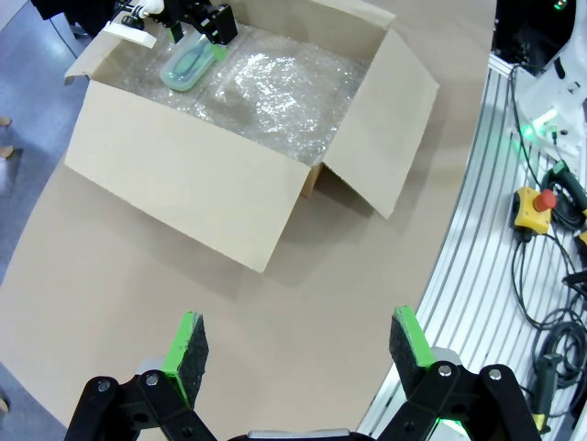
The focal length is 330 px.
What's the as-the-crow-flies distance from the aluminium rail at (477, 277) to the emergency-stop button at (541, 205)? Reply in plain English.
Somewhere around 19.8 cm.
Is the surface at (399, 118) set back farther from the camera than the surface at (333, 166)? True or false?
True.
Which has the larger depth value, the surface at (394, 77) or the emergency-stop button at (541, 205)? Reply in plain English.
The emergency-stop button at (541, 205) is more distant.
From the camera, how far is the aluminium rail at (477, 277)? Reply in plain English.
I'd estimate 56.9 cm.
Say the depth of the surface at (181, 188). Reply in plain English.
Depth: 37.1 cm.
